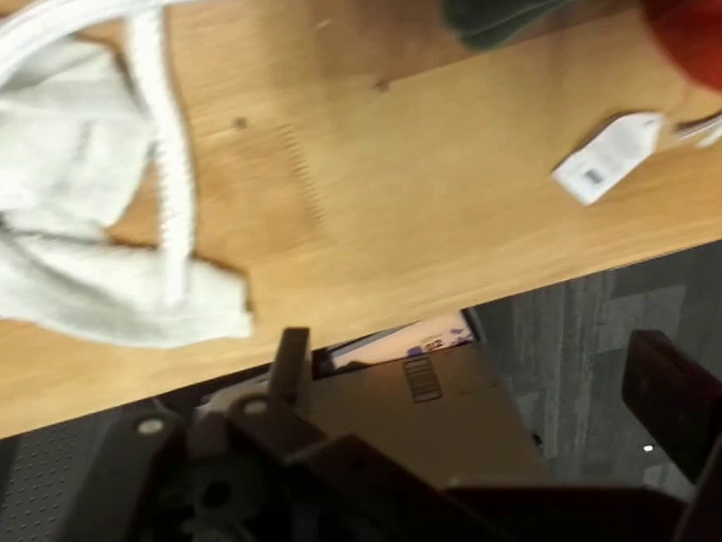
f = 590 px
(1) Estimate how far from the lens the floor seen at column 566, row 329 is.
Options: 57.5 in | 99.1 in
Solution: 57.5 in
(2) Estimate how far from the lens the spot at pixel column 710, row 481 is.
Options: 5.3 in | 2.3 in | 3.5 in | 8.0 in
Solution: 3.5 in
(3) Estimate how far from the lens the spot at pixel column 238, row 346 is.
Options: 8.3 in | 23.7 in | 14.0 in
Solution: 14.0 in
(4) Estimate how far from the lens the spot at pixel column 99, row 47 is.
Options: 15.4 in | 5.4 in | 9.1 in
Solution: 9.1 in
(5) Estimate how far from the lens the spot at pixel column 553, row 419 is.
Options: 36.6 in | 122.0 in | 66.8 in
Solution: 66.8 in
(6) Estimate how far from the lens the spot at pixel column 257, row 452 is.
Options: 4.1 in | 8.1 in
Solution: 4.1 in
